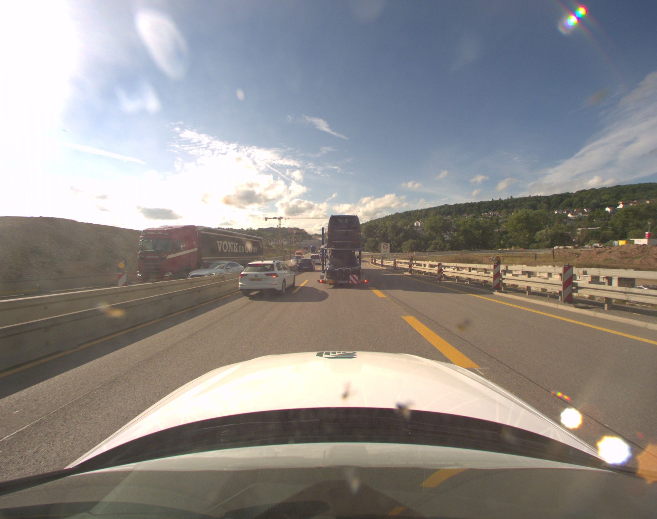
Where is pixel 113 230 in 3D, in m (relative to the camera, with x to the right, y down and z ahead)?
(-23.81, -2.89, 26.69)

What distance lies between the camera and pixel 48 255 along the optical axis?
17.1m

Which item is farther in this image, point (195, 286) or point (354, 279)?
point (354, 279)

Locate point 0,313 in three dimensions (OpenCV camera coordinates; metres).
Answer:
(-6.08, 1.01, 4.50)

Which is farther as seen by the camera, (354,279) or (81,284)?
(81,284)

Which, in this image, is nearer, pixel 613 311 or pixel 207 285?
pixel 613 311

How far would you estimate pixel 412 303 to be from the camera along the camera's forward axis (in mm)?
8181

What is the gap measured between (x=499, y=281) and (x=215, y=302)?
11.4 m

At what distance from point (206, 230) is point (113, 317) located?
1513cm

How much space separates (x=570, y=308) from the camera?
22.6 feet

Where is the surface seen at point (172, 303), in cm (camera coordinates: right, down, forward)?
(-453, 126, 696)

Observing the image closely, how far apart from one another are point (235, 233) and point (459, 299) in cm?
2092

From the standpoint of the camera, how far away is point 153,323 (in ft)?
19.8

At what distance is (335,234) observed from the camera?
12976 mm

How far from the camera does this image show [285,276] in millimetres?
10558

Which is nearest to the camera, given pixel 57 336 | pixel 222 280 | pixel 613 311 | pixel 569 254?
pixel 57 336

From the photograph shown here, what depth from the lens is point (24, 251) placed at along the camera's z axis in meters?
16.2

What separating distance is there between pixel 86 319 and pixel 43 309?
1.45 metres

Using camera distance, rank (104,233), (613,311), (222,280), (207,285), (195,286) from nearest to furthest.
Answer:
(613,311) → (195,286) → (207,285) → (222,280) → (104,233)

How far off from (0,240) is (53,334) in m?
20.1

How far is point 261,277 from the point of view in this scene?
920 centimetres

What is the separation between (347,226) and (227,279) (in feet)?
21.7

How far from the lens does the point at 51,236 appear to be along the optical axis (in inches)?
752
